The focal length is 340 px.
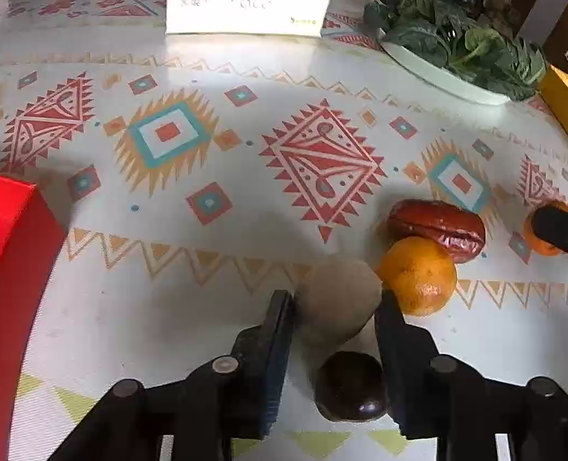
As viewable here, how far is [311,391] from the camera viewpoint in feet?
0.387

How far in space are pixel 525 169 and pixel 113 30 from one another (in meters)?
0.382

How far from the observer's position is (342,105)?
8.60 inches

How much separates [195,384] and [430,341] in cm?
6.2

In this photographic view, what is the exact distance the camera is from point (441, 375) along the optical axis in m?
0.068

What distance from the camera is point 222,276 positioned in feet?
0.458

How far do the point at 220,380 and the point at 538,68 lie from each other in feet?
1.259

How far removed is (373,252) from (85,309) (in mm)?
132

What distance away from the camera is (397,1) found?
279 millimetres

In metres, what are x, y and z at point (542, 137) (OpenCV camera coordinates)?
(0.262, -0.094, 0.262)

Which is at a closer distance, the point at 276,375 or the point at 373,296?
the point at 276,375

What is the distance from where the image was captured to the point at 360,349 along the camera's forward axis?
0.420 ft

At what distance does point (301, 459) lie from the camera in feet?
0.337

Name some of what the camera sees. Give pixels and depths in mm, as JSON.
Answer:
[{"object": "tissue box", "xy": [248, 1], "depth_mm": 227}, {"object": "patterned tablecloth", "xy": [226, 172], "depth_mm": 170}, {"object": "red date", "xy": [438, 229], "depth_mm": 139}, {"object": "dark chestnut", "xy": [351, 387], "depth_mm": 97}]

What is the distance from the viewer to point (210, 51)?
0.771 feet

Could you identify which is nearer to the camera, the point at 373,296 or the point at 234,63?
the point at 373,296

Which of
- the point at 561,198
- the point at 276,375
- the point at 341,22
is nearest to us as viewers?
the point at 276,375

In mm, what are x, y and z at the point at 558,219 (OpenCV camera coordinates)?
(133, -3, 126)
